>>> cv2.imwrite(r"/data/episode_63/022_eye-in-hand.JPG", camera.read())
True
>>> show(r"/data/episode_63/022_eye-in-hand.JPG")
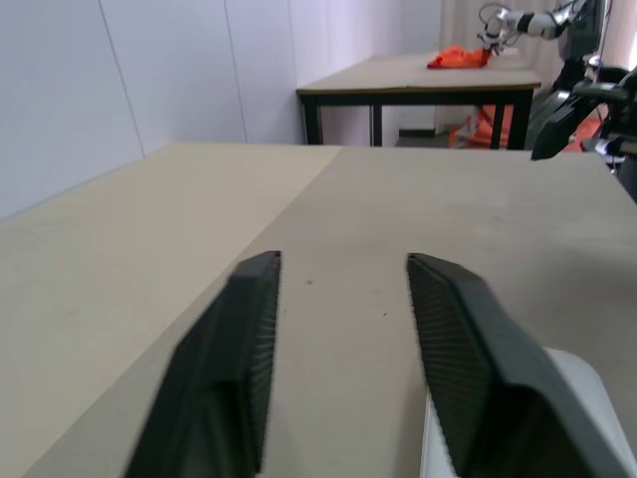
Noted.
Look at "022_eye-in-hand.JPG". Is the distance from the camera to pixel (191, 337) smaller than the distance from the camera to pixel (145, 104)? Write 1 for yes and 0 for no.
1

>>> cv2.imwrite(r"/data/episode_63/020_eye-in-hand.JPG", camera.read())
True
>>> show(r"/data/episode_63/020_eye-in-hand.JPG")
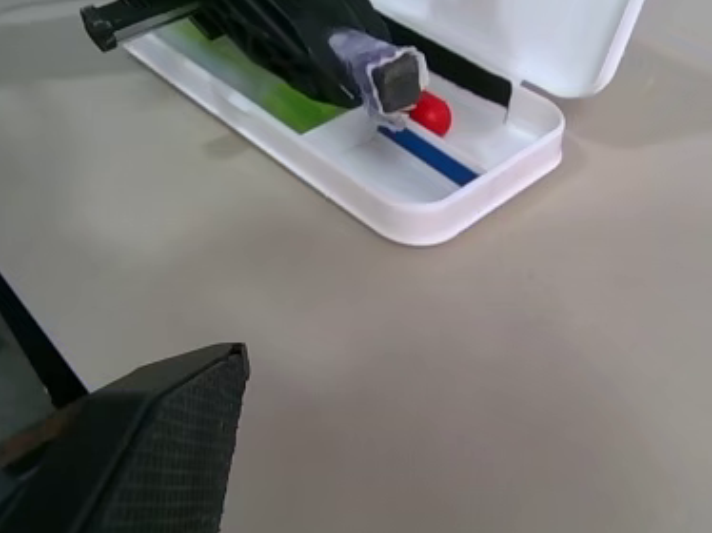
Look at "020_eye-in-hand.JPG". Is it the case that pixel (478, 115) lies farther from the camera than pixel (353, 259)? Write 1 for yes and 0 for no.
1

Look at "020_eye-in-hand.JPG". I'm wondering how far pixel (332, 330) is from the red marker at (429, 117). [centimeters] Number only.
9.5

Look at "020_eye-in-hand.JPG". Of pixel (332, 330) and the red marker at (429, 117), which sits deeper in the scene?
red marker at (429, 117)

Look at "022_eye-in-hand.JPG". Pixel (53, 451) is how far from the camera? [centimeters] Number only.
21.6

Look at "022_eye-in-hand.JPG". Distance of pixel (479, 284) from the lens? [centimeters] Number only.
7.6

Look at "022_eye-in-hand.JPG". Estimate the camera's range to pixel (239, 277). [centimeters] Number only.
8.1

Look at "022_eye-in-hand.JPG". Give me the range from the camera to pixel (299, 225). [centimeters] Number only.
46.1

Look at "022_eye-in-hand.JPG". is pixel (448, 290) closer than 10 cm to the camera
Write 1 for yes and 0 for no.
1

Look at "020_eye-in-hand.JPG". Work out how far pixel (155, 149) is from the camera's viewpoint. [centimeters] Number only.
29.7

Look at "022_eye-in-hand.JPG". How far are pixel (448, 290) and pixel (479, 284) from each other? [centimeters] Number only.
0.6

